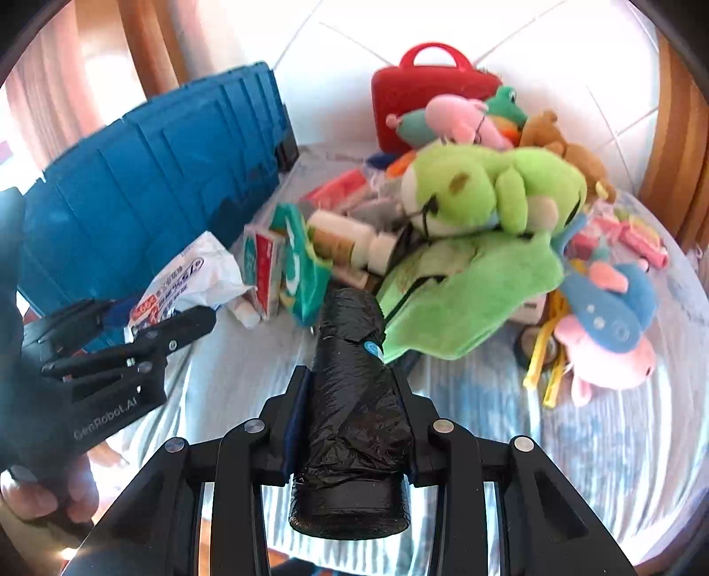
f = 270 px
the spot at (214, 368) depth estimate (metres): 0.311
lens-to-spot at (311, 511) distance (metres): 0.058
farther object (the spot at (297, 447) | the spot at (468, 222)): spot at (468, 222)
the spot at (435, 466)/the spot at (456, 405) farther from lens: spot at (456, 405)
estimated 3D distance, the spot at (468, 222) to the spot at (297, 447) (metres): 0.220
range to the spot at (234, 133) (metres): 0.358
